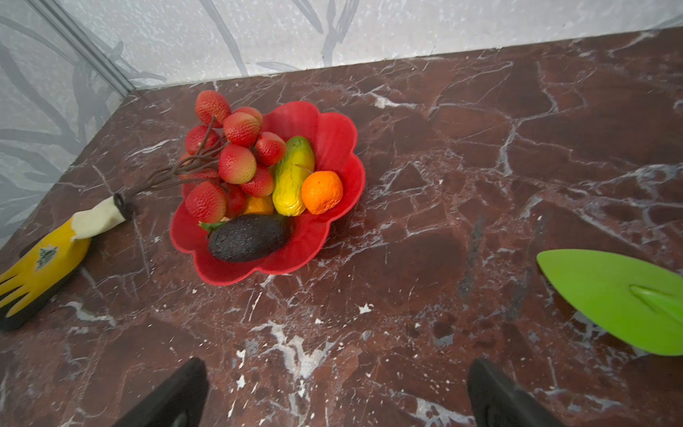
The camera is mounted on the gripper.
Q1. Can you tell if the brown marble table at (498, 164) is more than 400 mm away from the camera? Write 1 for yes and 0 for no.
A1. 0

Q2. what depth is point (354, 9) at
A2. 449 mm

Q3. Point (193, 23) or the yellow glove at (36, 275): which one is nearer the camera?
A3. The yellow glove at (36, 275)

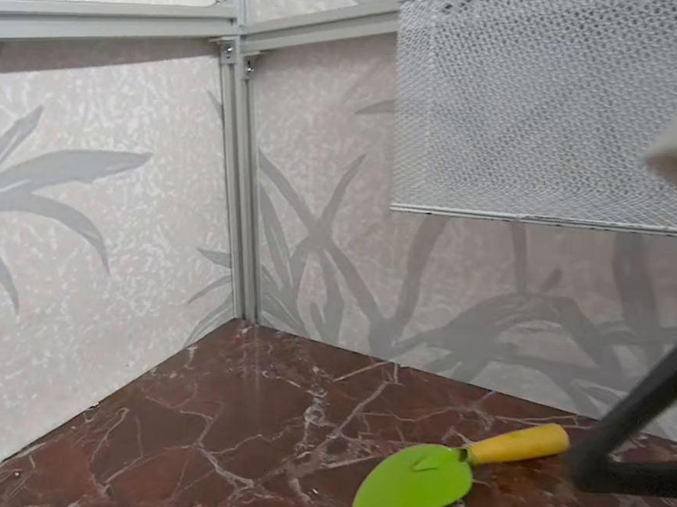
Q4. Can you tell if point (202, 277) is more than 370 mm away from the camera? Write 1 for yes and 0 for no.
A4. 1

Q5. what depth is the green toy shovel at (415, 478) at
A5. 452 mm

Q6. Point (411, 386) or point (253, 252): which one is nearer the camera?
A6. Point (411, 386)

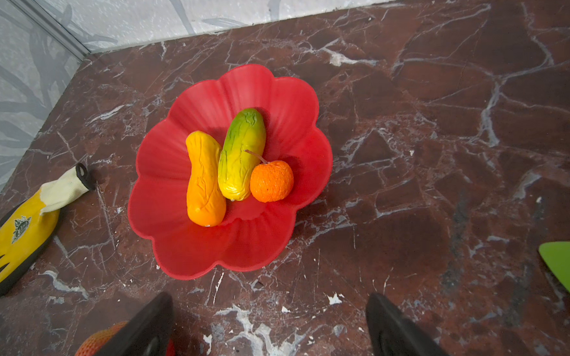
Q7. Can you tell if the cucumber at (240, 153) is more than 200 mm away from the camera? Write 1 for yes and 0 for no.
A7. 1

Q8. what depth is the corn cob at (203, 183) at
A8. 248 mm

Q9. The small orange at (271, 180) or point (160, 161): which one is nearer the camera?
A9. The small orange at (271, 180)

